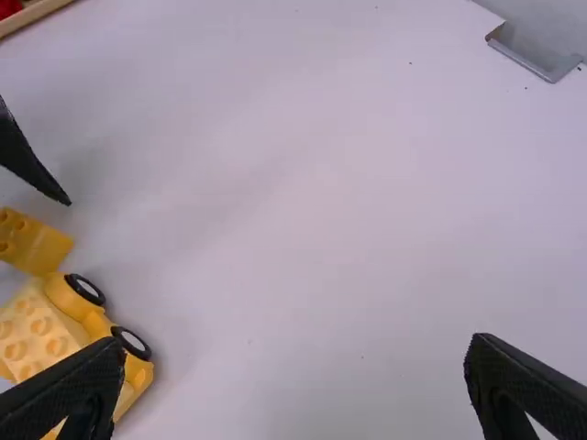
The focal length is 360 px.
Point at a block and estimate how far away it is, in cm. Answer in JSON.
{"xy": [33, 247], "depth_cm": 23.1}
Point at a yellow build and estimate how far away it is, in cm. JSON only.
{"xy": [53, 316], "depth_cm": 18.8}
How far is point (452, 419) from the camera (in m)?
0.182
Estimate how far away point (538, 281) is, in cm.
20.4
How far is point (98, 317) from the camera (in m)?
0.203
